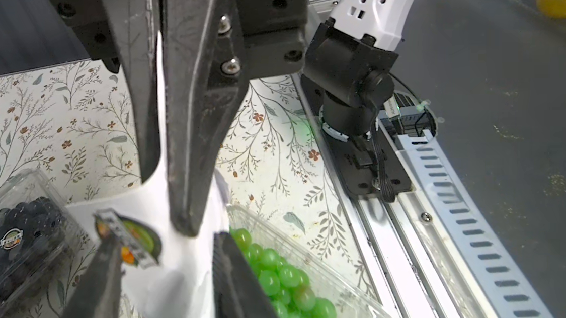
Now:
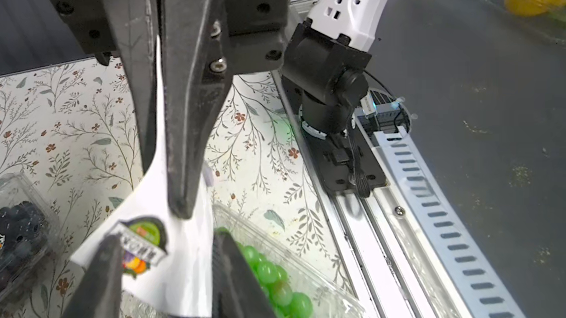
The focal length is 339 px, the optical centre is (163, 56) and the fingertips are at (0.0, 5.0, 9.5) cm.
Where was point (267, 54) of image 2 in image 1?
[286, 55]
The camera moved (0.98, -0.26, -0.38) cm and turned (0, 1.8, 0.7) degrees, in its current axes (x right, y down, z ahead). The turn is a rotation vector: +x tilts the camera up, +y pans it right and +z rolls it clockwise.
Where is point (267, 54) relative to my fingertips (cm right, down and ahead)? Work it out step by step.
Same point in image 1: (286, 55)
Lens distortion: small
Without the rotation = (286, 55) rotated by (0, -1.8, -0.7) degrees = (274, 54)
Disparity in x = 274 - 267 = 7 px, too small to triangulate
Estimated depth ≈ 16.5 cm
Right of the camera = (x - centre x) * depth / focal length = (267 - 163) * 16.5 / 339 = 5.1 cm
Down from the camera = (y - centre y) * depth / focal length = (54 - 56) * 16.5 / 339 = -0.1 cm
Offset = (right, down, depth) - fingertips = (5.1, -0.1, 16.5) - (0.0, 5.0, 9.5) = (5.1, -5.1, 7.0) cm
Is that point where the fingertips would close? no
